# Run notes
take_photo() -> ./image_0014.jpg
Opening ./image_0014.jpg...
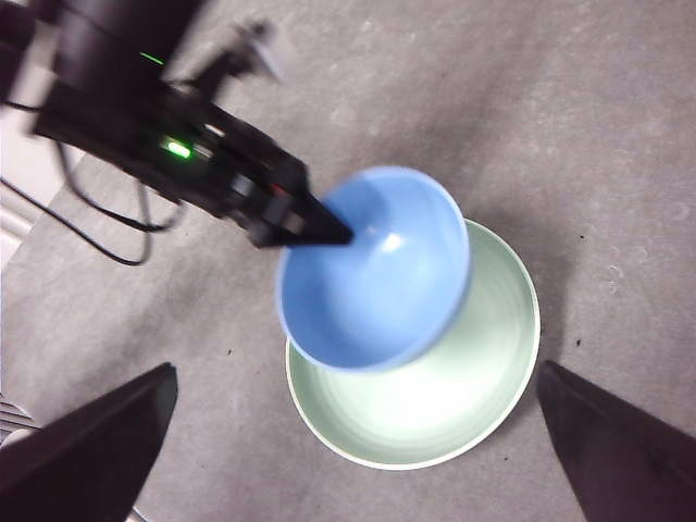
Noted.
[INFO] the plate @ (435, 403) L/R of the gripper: right
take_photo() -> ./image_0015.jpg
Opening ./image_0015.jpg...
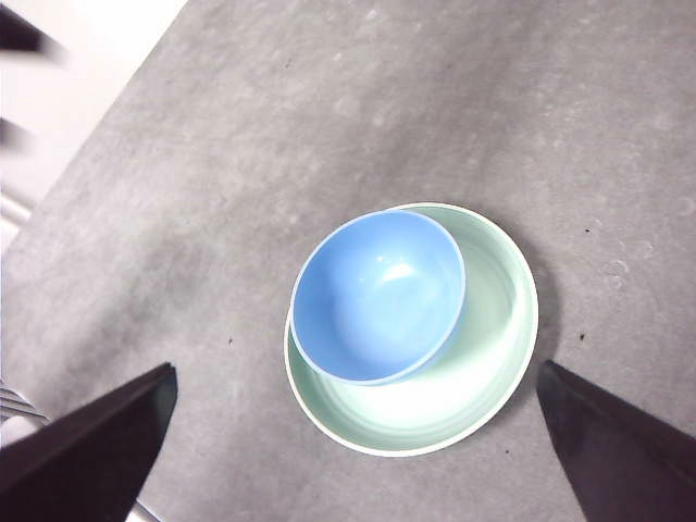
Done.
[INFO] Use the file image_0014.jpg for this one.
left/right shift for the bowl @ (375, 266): right: 0.013 metres
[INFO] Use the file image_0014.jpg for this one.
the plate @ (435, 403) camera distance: 0.351 metres
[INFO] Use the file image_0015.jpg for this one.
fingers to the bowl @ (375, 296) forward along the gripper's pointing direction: 0.267 metres
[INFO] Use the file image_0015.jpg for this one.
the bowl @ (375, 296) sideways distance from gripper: right: 0.016 metres
